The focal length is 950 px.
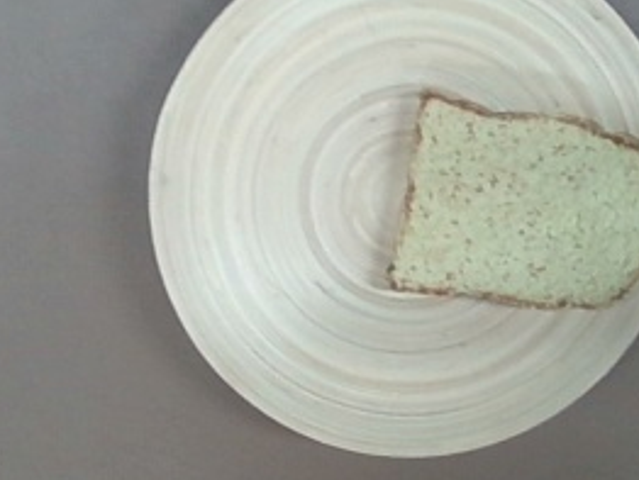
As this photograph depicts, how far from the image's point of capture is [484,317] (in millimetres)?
570

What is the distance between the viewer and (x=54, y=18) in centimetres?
54.7

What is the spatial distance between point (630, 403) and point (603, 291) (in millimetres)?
107

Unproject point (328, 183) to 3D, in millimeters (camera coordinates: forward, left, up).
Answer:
(563, -5, 33)

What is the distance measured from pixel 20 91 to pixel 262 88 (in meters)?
0.14

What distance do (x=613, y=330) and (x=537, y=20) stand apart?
0.605 feet

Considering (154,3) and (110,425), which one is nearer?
(154,3)

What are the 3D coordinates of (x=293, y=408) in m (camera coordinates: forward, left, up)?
(0.567, 0.016, -0.101)

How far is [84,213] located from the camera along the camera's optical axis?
0.57 metres

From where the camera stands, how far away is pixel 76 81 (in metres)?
0.56

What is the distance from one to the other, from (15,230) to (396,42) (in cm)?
25.3

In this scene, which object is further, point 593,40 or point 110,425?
point 110,425

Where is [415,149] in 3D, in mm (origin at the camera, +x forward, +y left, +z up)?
(546, -55, 52)

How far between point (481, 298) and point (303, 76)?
0.16 m

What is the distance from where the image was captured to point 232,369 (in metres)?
0.56

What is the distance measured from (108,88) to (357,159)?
0.15 meters

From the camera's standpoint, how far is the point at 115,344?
0.58 meters

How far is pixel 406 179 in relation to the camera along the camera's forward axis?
0.57 meters

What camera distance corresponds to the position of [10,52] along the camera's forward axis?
54.8 centimetres

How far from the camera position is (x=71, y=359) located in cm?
58.2
